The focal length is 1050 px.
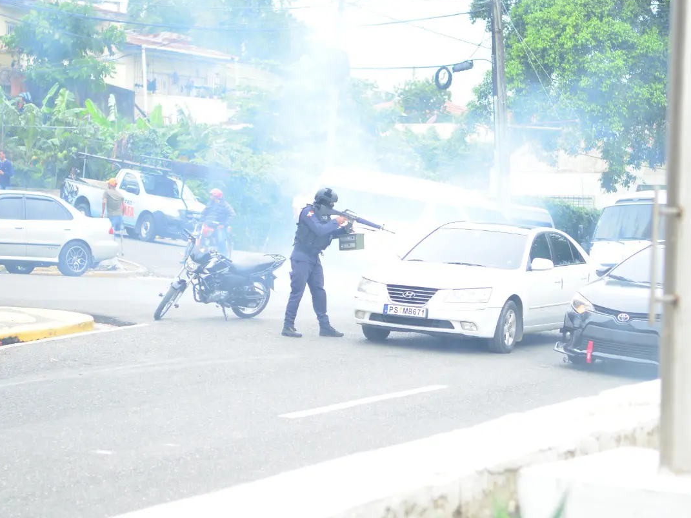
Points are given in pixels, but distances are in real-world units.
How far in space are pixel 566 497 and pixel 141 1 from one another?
55.5 meters

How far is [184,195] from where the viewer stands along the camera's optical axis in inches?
1206

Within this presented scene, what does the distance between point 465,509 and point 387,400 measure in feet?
16.8

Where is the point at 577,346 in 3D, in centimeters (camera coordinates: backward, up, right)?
(-1102, -92, 244)

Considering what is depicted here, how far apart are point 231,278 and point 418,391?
5229mm

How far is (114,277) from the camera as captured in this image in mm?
20427

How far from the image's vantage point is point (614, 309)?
10.9 meters

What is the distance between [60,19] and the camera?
141ft

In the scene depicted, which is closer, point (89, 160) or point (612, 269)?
point (612, 269)

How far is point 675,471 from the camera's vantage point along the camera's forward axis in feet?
11.9

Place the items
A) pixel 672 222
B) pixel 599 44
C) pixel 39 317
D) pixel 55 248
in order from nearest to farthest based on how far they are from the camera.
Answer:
pixel 672 222, pixel 39 317, pixel 55 248, pixel 599 44

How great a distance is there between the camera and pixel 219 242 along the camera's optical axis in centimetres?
2342

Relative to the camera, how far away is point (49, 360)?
1043cm

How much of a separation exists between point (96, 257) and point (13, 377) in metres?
11.0

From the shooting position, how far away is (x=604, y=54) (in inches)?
1211

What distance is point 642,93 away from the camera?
30152 mm

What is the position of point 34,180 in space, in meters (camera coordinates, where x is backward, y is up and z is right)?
(-33.94, 2.55, -10.09)

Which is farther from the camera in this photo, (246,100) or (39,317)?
(246,100)

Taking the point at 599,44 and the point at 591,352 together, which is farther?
the point at 599,44

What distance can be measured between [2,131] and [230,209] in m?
13.6

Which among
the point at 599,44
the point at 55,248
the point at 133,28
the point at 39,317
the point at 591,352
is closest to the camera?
the point at 591,352

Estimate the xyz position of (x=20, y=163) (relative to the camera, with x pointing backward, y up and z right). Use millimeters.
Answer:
(-33815, 3087, -10513)

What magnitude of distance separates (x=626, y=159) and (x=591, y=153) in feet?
67.5
